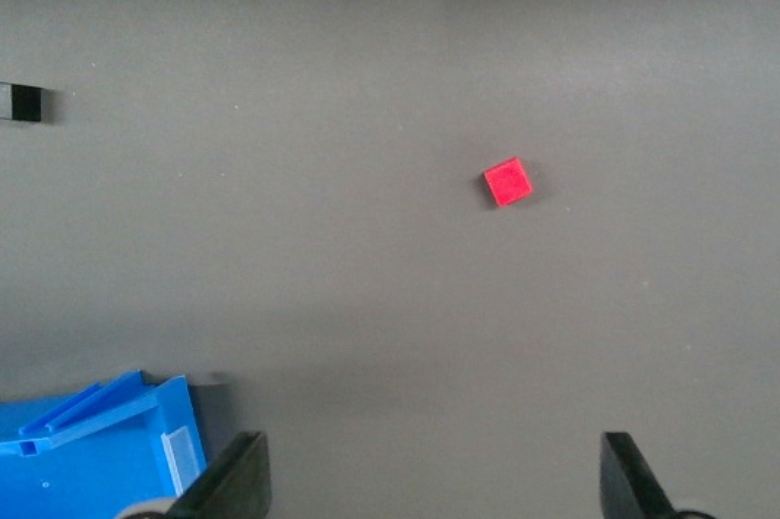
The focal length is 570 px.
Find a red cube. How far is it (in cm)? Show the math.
Position in the image: (507, 179)
Edge pixels: (500, 164), (516, 199)
Apparent size = sqrt((516 - 500)^2 + (199 - 164)^2) = 38 px
True size: about 3.8 cm
Distance from the camera = focal length * true size / apparent size = 570 * 3.8 / 38 = 57.0 cm
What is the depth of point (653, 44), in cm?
54.7
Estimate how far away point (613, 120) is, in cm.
56.1
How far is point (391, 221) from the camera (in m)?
0.583
